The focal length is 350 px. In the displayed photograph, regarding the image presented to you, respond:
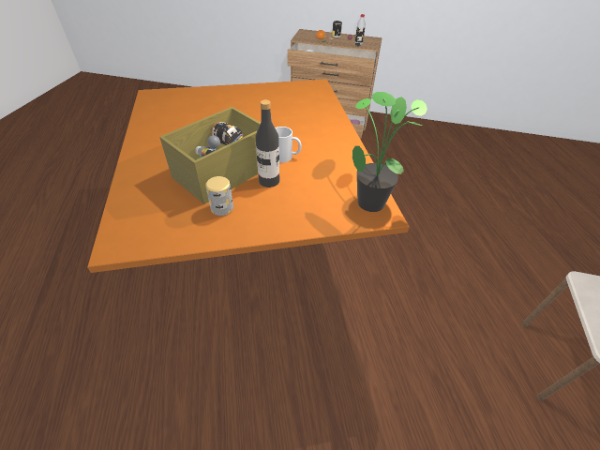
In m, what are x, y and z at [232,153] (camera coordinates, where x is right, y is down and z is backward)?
(-0.222, -0.235, -1.146)

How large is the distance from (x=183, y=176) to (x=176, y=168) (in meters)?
0.037

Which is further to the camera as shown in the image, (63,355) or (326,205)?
(63,355)

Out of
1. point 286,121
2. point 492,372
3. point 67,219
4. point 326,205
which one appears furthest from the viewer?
point 67,219

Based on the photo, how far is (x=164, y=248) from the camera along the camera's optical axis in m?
1.038

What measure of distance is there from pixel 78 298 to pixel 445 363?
198.3 cm

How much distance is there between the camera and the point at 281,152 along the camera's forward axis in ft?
4.320

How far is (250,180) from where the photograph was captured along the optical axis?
1271 mm

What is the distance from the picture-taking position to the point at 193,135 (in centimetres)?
123.2

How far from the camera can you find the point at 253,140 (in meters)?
1.188

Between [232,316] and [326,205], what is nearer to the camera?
[326,205]

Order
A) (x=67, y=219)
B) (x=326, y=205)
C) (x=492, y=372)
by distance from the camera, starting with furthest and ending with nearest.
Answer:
(x=67, y=219) → (x=492, y=372) → (x=326, y=205)

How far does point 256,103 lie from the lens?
1.677m

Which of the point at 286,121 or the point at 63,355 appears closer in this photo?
the point at 286,121

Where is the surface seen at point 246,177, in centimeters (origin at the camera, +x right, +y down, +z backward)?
(-19.4, -17.0, -126.0)

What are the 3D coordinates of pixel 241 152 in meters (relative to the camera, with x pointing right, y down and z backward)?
(-0.197, -0.244, -1.176)

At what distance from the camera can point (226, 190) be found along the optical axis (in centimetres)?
107.8

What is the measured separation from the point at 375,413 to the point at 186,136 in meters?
1.412

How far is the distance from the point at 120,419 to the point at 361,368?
1.108m

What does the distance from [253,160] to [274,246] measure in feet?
1.143

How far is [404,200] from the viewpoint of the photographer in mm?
2583

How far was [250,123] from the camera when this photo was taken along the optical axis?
1255 mm

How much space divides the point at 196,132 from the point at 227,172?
20.1cm
